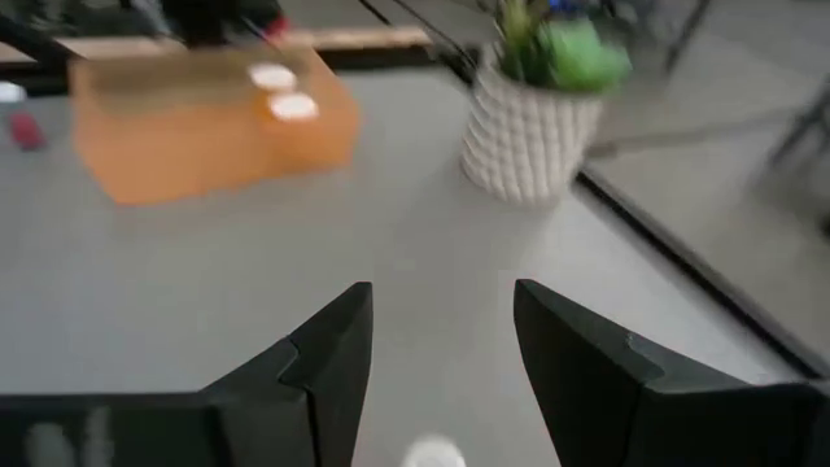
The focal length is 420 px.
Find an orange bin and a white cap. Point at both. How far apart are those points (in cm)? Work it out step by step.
Orange bin: pixel (183, 136), depth ≈ 35.9 cm
White cap: pixel (272, 77), depth ≈ 46.0 cm
Gap in the image plane ≈ 9.8 cm
Depth gap = 46.0 − 35.9 = 10.1 cm
Straight-line distance = √(gap in the image plane² + depth gap²) = √(9.8² + 10.1²) = 14.1 cm
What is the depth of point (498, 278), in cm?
37.1
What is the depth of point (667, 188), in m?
2.015
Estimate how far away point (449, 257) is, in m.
0.381
